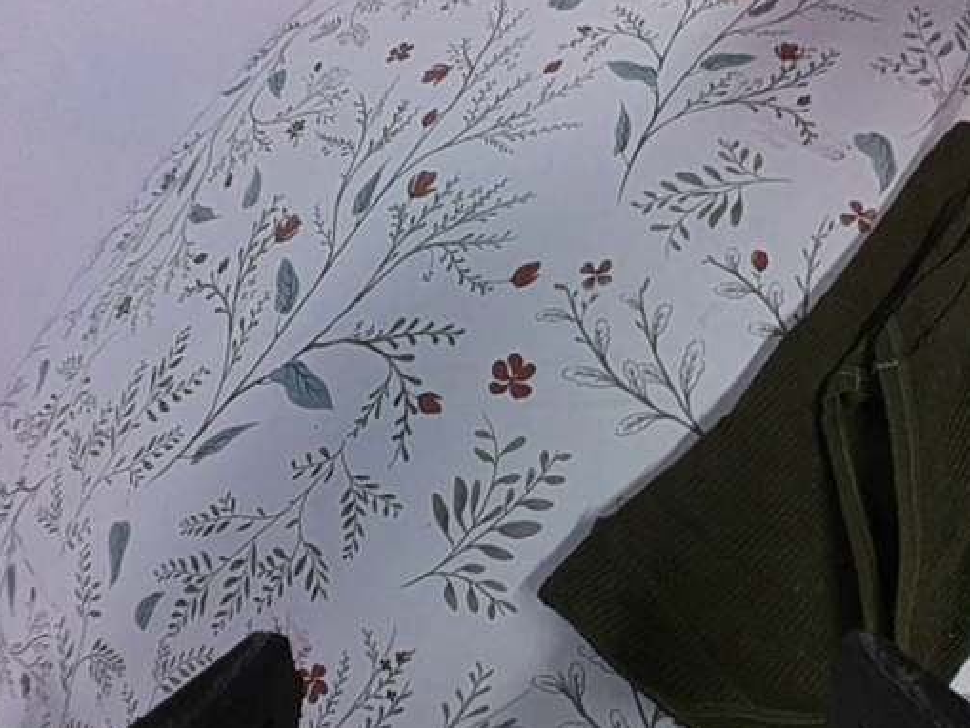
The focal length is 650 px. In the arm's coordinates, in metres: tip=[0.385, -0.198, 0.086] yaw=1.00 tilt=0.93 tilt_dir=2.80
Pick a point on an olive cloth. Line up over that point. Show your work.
Olive cloth: at (875, 486)
Where the gripper would land: (649, 661)
Offset right in the picture: about 0.064 m
Offset up in the picture: about 0.041 m
Picture right, in the arm's axes = (cos(yaw), sin(yaw)) = (cos(1.00), sin(1.00)) = (0.540, 0.841)
Picture up, in the arm's axes = (-sin(yaw), cos(yaw)) = (-0.841, 0.540)
Move = offset right * picture right + offset up * picture up = 0.064 * (0.540, 0.841) + 0.041 * (-0.841, 0.540) = (0.000, 0.076) m
New position = tip + move = (0.385, -0.198) + (0.000, 0.076) = (0.385, -0.122) m
Distance to move = sqrt(0.000^2 + 0.076^2) = 0.076 m
Lined up already (within 0.02 m)? 0.076 >= 0.02, so no
